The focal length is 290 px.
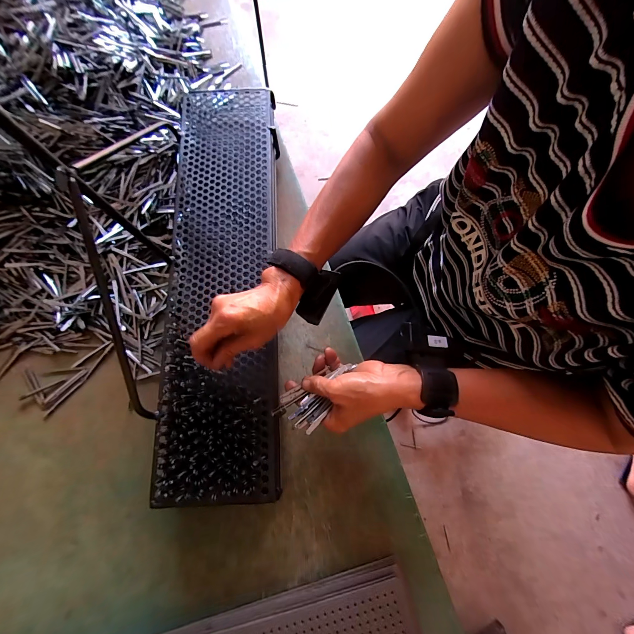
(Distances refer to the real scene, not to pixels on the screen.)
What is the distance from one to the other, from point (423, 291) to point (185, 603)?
52.0 centimetres

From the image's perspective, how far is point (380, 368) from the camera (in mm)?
303

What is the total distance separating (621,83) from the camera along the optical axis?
15.1cm

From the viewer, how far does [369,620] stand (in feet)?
1.029

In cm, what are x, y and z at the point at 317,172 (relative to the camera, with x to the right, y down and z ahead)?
(0.1, -58.3, 115.9)

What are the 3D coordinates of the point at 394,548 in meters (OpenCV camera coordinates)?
(0.095, 0.283, 0.350)

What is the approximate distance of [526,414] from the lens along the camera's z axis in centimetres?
26.7

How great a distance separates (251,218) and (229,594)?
48.8cm

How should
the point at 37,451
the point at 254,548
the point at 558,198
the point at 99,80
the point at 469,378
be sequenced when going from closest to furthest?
the point at 558,198, the point at 469,378, the point at 254,548, the point at 37,451, the point at 99,80

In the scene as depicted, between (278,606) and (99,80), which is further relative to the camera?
(99,80)

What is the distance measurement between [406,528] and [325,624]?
0.436 feet

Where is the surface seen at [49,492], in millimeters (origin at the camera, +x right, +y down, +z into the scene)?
(-364, 238, 391)

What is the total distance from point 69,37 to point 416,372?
2.364 ft

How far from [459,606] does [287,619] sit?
76.3 cm

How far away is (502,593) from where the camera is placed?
0.790 metres

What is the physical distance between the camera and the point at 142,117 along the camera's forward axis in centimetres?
48.0

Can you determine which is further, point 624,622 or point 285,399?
point 624,622

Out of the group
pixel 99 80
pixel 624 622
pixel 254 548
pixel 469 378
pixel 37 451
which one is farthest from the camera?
pixel 624 622

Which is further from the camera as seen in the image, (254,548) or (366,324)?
(366,324)

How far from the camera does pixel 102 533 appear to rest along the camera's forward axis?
0.381m

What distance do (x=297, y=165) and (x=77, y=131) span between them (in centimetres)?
84.5

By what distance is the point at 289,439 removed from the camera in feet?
1.313

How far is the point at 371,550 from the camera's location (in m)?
0.353
